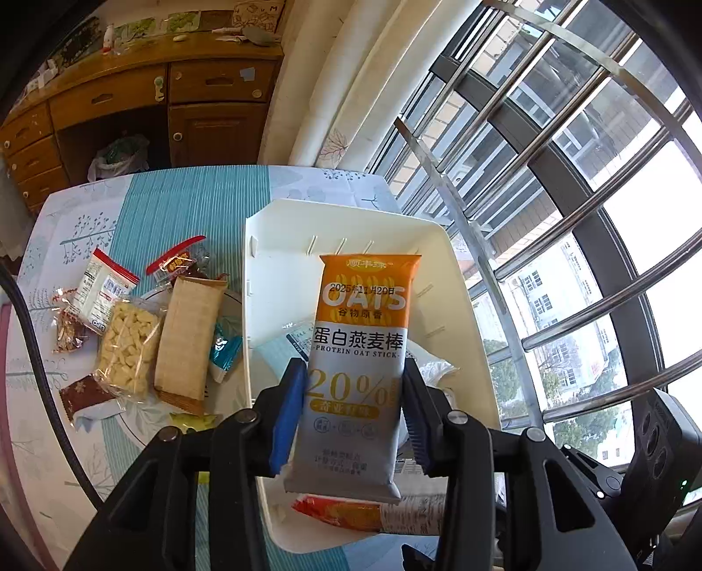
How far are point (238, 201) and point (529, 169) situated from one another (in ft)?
1.43

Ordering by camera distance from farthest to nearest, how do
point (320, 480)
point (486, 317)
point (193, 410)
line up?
1. point (486, 317)
2. point (193, 410)
3. point (320, 480)

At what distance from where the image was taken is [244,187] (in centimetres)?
35.9

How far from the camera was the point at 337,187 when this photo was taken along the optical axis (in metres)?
0.43

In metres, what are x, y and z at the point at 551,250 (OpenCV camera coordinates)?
(0.279, -0.066, 0.293)

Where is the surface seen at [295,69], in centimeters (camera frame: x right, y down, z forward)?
(-8.2, -35.1, 29.8)

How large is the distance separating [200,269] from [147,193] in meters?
0.18

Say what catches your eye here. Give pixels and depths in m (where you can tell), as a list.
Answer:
- white bin (443, 251): 0.333 m
- tan cracker pack (189, 338): 0.220 m
- barred window (571, 176)
- wooden desk (132, 101)

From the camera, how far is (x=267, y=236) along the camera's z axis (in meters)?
0.30

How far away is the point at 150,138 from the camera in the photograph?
2.704 feet

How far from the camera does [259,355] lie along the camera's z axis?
0.26 meters

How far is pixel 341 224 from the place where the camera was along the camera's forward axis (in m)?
0.31

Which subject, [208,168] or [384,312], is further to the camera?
[208,168]

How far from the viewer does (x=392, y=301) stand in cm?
12.4

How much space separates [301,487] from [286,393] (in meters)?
0.05

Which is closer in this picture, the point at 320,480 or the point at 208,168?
the point at 320,480

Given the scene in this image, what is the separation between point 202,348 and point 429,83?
0.67m

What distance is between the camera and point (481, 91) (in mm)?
336
